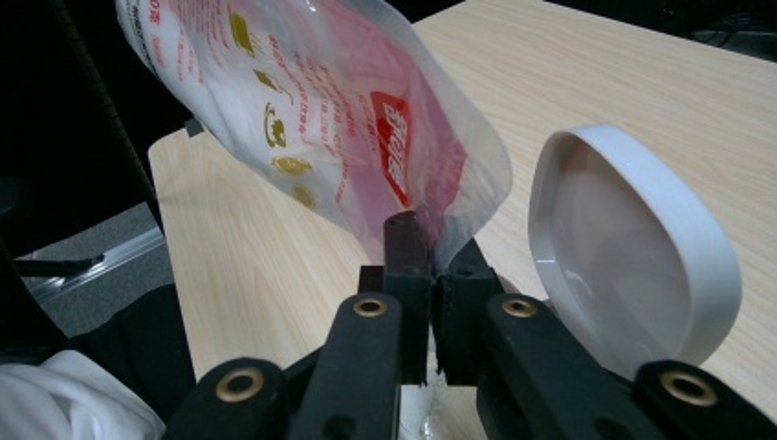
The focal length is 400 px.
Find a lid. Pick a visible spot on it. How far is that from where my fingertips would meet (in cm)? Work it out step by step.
Where the fingertips would meet: pixel (419, 250), depth ≈ 11.2 cm
Lid: pixel (633, 252), depth ≈ 10.7 cm
Forward = object depth − fingertip depth = 10.7 − 11.2 = -0.5 cm
Right of the fingertips ≈ 5.7 cm
Down from the fingertips ≈ 0.0 cm
Straight-line distance = √(forward² + right² + down²) = √((-0.5)² + 5.7² + 0.0²) = 5.7 cm
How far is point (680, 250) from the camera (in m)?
0.085
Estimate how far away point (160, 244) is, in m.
1.322
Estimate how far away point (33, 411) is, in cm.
29.4
